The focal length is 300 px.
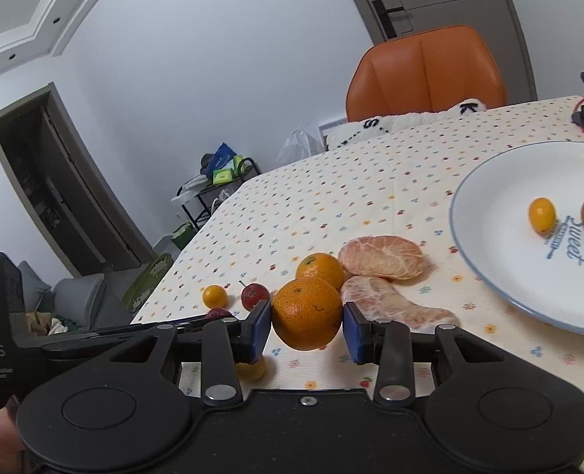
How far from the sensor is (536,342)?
0.117 m

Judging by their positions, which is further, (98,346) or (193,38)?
(193,38)

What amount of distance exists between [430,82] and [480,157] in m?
0.528

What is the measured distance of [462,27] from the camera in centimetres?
51.9

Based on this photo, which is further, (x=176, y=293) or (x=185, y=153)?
(x=185, y=153)

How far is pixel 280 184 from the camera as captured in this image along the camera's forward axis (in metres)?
0.510

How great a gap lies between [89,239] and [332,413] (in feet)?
12.188

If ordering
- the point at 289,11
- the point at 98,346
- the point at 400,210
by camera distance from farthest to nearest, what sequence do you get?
the point at 289,11 → the point at 400,210 → the point at 98,346

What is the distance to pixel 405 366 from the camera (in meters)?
0.066

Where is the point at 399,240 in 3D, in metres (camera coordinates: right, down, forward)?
(0.082, 0.003, 0.218)

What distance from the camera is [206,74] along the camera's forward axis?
65.58 inches

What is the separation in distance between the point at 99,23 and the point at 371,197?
2.587 m

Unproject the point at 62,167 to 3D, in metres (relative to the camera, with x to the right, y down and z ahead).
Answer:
(-2.320, -0.689, 2.254)

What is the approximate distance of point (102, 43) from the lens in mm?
1611

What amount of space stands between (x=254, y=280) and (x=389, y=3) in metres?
1.625

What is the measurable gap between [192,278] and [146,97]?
208.7cm

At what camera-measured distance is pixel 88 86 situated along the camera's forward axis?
1.878 meters

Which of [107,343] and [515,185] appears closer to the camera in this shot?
[107,343]

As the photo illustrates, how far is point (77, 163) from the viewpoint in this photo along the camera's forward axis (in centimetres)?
220.2

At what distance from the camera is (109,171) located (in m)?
2.352

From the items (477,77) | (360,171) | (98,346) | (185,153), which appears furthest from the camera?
(185,153)

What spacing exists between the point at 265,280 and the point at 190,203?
6.683 feet

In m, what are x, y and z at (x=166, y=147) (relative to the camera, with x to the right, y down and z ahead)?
(-0.986, -0.691, 2.102)
